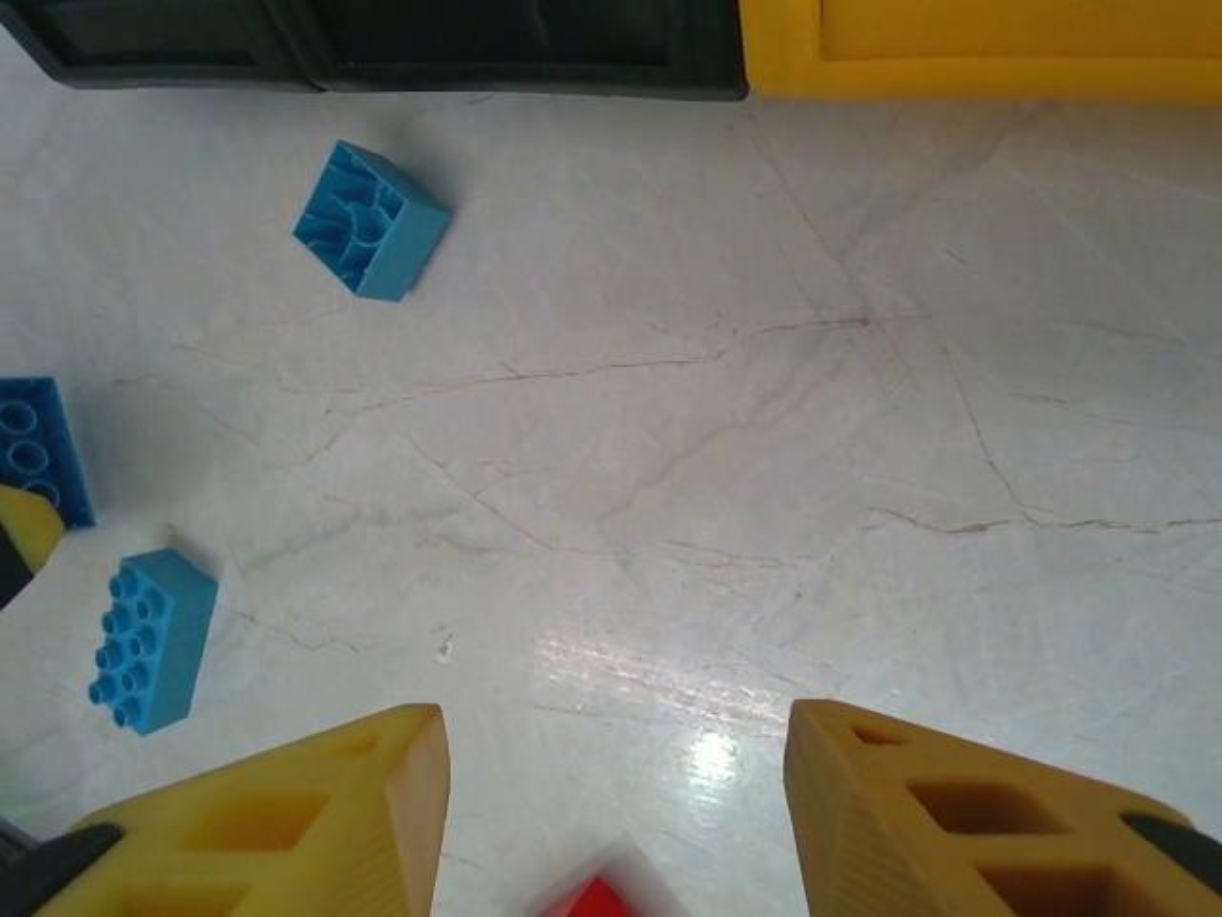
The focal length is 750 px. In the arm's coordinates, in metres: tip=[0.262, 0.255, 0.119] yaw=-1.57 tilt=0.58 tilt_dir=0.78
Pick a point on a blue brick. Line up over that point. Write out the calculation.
Blue brick: at (41, 463)
Where the gripper would land: (790, 576)
Offset right in the image ≈ -0.275 m
Offset up in the image ≈ 0.026 m
Image right, in the arm's axes = (cos(yaw), sin(yaw)) = (cos(-1.57), sin(-1.57)) = (0.001, -1.000)
Image up, in the arm's axes = (-sin(yaw), cos(yaw)) = (1.000, 0.001)
Move = offset right · image right + offset up · image up = -0.275 · (0.001, -1.000) + 0.026 · (1.000, 0.001) = (0.026, 0.275) m
New position = tip + move = (0.262, 0.255) + (0.026, 0.275) = (0.288, 0.530) m
Length of the move = √(0.026² + 0.275²) = 0.276 m
Already lined up (within 0.02 m)? 0.276 ≥ 0.02, so no
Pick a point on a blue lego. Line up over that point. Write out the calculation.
Blue lego: at (371, 224)
Where the gripper would land: (790, 576)
Offset right in the image ≈ -0.121 m
Offset up in the image ≈ 0.099 m
Image right, in the arm's axes = (cos(yaw), sin(yaw)) = (cos(-1.57), sin(-1.57)) = (0.001, -1.000)
Image up, in the arm's axes = (-sin(yaw), cos(yaw)) = (1.000, 0.001)
Move = offset right · image right + offset up · image up = -0.121 · (0.001, -1.000) + 0.099 · (1.000, 0.001) = (0.099, 0.121) m
New position = tip + move = (0.262, 0.255) + (0.099, 0.121) = (0.361, 0.376) m
Length of the move = √(0.099² + 0.121²) = 0.156 m
Already lined up (within 0.02 m)? 0.156 ≥ 0.02, so no
